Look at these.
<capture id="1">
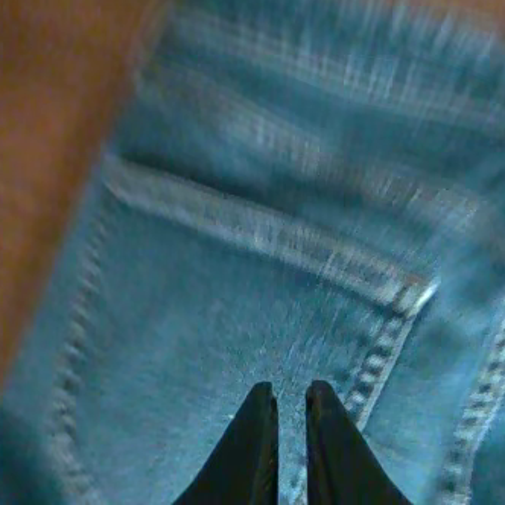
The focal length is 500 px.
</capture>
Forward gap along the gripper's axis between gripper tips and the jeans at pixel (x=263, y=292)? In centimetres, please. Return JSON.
{"answer_cm": 9.2}

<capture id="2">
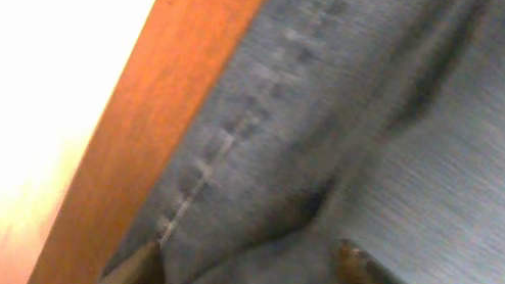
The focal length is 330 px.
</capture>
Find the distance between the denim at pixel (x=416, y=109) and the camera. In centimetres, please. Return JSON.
{"answer_cm": 16.3}

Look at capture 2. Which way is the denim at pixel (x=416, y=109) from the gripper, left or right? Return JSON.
{"answer": "right"}

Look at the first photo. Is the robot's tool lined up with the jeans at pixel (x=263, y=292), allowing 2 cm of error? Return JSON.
{"answer": false}

